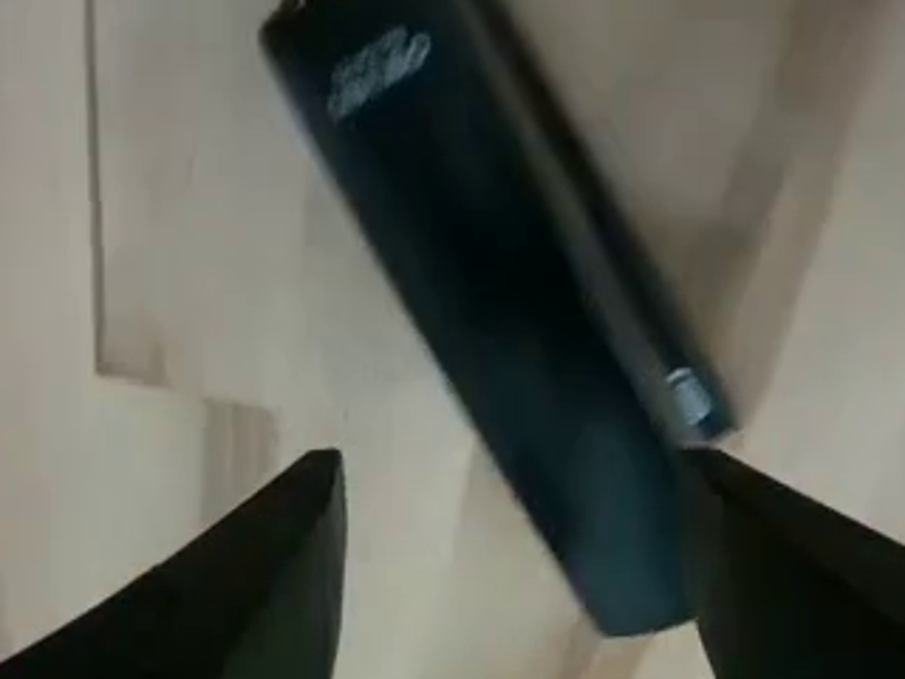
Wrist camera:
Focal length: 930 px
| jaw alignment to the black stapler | Left by 0.0 in, up by 0.7 in |
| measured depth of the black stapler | 5.4 in |
